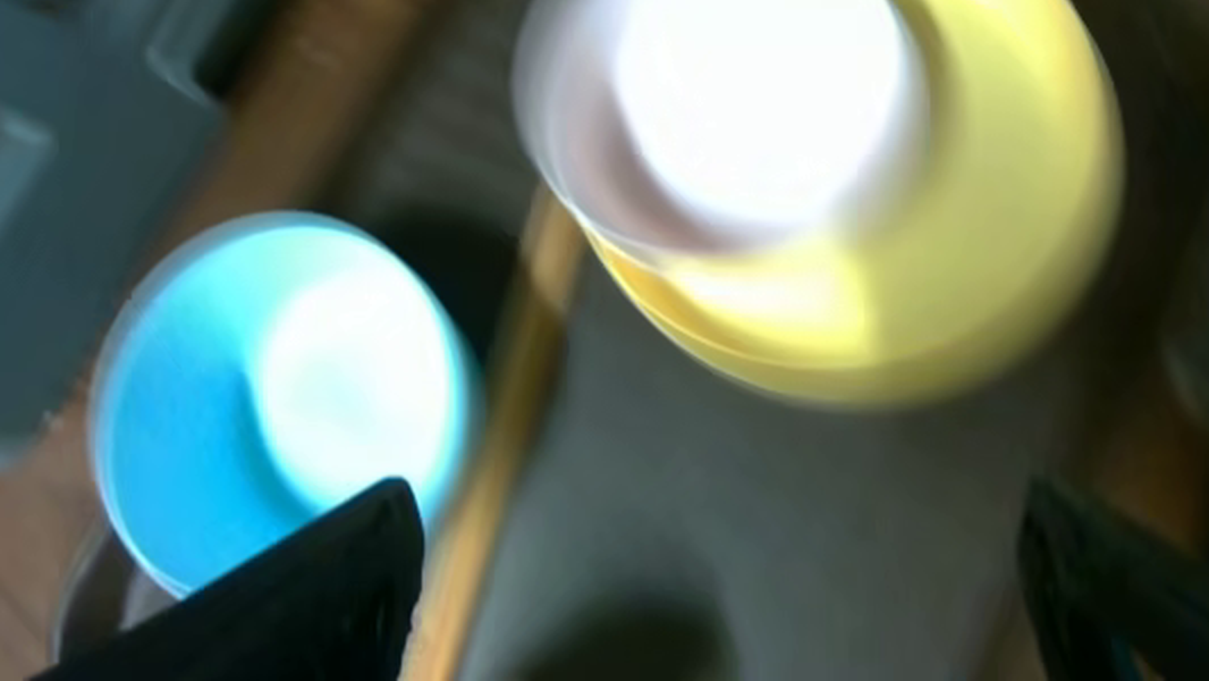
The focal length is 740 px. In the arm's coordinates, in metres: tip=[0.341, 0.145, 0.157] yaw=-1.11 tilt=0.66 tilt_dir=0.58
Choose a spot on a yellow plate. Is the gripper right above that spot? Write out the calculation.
Yellow plate: at (881, 316)
Spot straight below the gripper: (752, 476)
Gap right in the image ≈ 0.045 m
Gap up in the image ≈ 0.055 m
Image right, in the arm's axes = (cos(yaw), sin(yaw)) = (cos(-1.11), sin(-1.11)) = (0.445, -0.896)
Image up, in the arm's axes = (-sin(yaw), cos(yaw)) = (0.896, 0.445)
Move = gap right × image right + gap up × image up = 0.045 × (0.445, -0.896) + 0.055 × (0.896, 0.445) = (0.069, -0.016) m
Goal = tip + move = (0.341, 0.145) + (0.069, -0.016) = (0.410, 0.129) m
Length of the move = √(0.069² + (-0.016)²) = 0.071 m
Lined up (within 0.02 m)? 0.071 ≥ 0.02, so no
